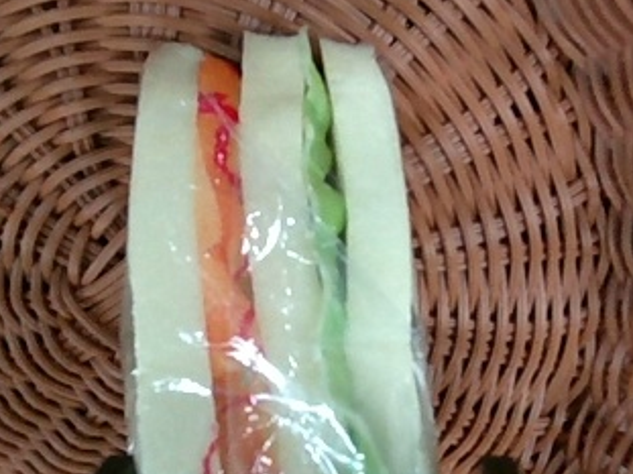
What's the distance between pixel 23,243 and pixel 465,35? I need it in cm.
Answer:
11.7
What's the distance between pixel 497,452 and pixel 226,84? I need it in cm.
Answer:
12.0
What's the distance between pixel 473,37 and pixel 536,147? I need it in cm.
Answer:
2.9
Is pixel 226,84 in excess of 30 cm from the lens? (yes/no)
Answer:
No
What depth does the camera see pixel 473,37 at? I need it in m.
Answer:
0.172
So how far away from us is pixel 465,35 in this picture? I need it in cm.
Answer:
17.1
